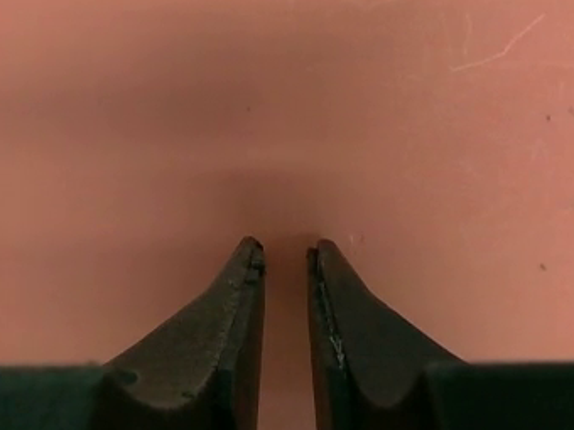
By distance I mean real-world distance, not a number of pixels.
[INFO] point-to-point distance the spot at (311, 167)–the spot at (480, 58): 1.7 inches
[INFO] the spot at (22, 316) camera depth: 6.3 inches
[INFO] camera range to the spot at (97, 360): 6.3 inches
